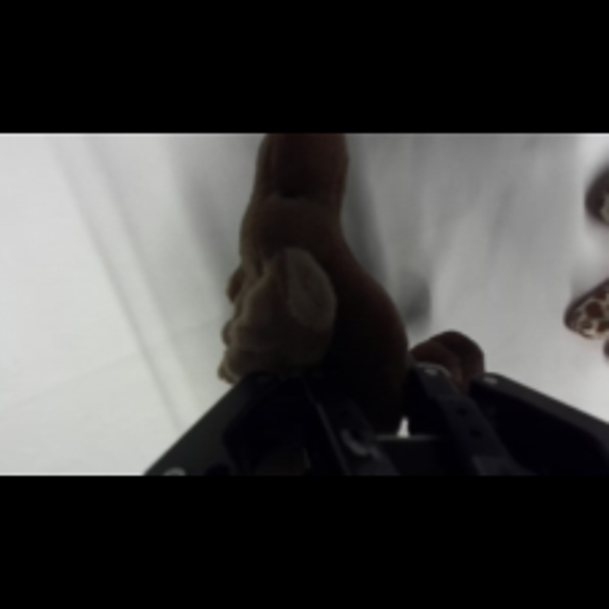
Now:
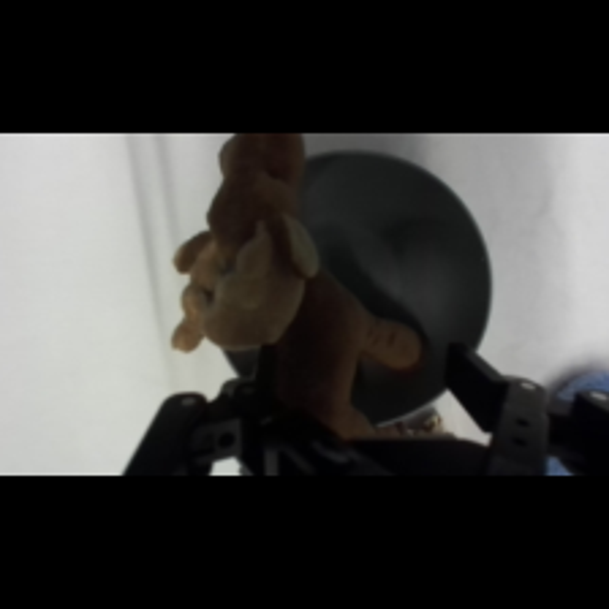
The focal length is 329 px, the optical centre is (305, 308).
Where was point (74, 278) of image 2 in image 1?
out of view
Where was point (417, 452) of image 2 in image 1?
on the gripper
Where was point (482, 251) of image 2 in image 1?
out of view
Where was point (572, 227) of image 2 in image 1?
out of view
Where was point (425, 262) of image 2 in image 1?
out of view
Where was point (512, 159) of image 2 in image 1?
out of view
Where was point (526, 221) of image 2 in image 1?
out of view
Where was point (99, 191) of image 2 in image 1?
out of view
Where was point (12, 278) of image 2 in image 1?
out of view
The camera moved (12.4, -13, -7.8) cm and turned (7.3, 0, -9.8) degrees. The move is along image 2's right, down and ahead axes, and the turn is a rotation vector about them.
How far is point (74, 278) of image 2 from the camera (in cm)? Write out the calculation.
In image 1: out of view, so can't triangulate
Depth by eye ≈ 27.2 cm
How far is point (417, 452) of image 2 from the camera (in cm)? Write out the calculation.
In image 1: it moves with the camera, so can't triangulate
Depth by eye ≈ 8.6 cm
